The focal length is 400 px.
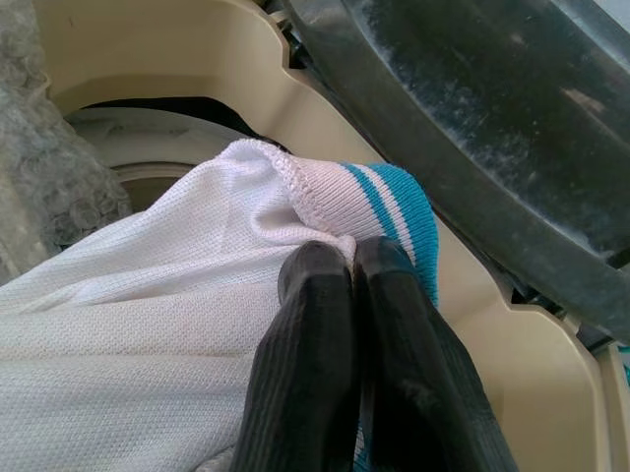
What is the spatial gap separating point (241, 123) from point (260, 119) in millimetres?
33

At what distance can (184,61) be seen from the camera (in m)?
0.34

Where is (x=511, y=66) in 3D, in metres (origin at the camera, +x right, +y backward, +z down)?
(0.151, -0.308, -0.127)

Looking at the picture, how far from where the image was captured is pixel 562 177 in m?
0.32

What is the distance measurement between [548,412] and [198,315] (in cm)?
30.0

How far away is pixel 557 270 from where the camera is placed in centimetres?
31.8

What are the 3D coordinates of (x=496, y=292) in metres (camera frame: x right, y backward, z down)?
(0.156, -0.344, 0.054)

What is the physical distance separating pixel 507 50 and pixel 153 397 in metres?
0.34

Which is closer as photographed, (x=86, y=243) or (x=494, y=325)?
(x=86, y=243)

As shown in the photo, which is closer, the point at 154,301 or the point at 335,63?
the point at 154,301

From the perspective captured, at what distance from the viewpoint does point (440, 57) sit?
0.33 metres

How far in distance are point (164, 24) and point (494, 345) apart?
375 mm

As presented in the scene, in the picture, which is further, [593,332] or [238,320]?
[593,332]

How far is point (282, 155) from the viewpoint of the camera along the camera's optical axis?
10.0 cm

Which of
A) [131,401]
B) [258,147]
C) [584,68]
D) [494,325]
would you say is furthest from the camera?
[494,325]

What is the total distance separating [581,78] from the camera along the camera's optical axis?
0.940 ft

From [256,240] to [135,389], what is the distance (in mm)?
43

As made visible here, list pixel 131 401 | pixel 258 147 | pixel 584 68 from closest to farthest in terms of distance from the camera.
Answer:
pixel 131 401 < pixel 258 147 < pixel 584 68

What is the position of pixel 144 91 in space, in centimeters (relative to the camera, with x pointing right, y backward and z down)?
(-14.4, -33.3, -11.6)

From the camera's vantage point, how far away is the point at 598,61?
10.95 inches

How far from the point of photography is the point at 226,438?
83 millimetres

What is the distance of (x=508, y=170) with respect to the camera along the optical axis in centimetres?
33.3
